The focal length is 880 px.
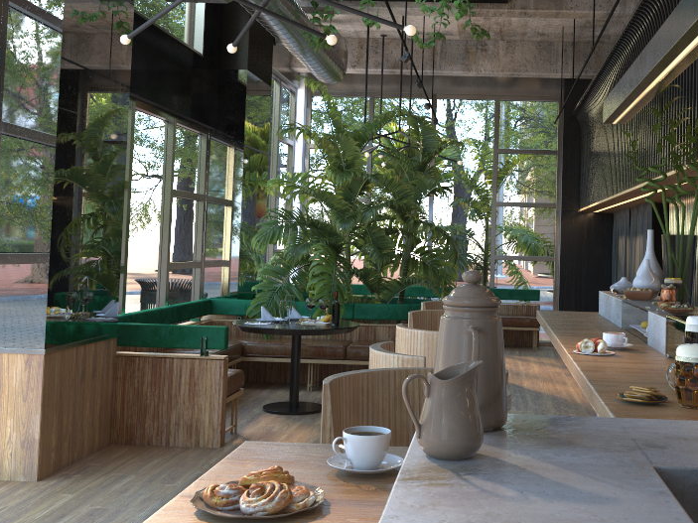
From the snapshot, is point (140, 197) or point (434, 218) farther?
point (434, 218)

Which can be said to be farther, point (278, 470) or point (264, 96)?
point (264, 96)

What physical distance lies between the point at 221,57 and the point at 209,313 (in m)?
2.71

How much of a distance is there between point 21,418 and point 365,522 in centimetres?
470

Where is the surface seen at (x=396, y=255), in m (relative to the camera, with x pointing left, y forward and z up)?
(-0.51, 9.41, 0.07)

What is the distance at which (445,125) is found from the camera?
43.9 feet

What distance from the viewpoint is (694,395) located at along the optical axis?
229 centimetres

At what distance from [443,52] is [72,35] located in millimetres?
7632

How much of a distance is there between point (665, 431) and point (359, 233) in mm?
8484

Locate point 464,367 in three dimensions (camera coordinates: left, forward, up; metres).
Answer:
(-0.15, 1.17, -0.14)

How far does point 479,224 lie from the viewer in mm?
13311

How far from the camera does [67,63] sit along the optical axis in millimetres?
5625

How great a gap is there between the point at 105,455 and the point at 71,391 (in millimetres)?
571

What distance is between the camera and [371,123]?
10477 millimetres

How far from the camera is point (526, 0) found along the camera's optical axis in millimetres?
8992

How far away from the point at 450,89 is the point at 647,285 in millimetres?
8954

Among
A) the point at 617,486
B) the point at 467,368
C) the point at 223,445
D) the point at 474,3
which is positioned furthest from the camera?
the point at 474,3

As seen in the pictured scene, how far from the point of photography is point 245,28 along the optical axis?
17.2ft

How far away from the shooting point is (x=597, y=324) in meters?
4.90

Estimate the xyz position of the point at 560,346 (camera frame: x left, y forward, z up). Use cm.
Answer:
(-93, 385, -38)

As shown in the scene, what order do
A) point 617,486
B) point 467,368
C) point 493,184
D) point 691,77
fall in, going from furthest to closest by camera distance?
point 493,184
point 691,77
point 467,368
point 617,486

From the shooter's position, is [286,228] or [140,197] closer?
[140,197]

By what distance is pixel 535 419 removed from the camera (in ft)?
4.55
